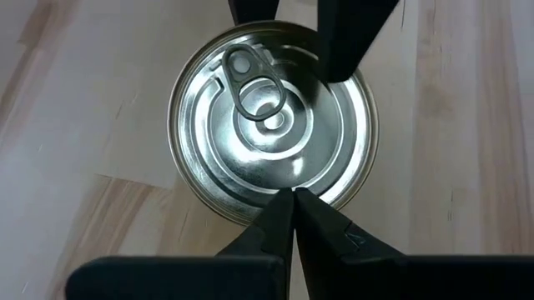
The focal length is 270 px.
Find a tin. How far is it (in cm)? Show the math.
Position in the image: (244, 155)
Edge pixels: (169, 137), (374, 102)
Apparent span = sqrt((374 - 169)^2 + (137 - 102)^2) = 208 px
True span ≈ 8.3 cm
Distance from the camera = focal length * true span / apparent span = 270 * 8.3 / 208 = 10.8 cm
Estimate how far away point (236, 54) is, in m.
0.11
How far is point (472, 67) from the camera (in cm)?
17.8
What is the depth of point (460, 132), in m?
0.17
